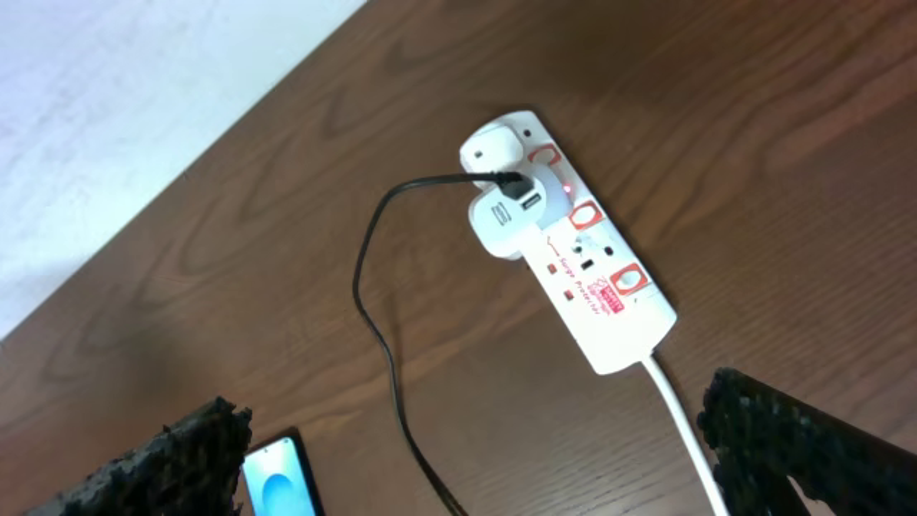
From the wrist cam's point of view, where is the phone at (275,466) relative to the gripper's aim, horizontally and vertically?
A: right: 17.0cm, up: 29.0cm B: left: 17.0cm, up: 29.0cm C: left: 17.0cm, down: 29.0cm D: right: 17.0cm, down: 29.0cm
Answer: C
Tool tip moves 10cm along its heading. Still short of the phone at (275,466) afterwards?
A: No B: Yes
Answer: B
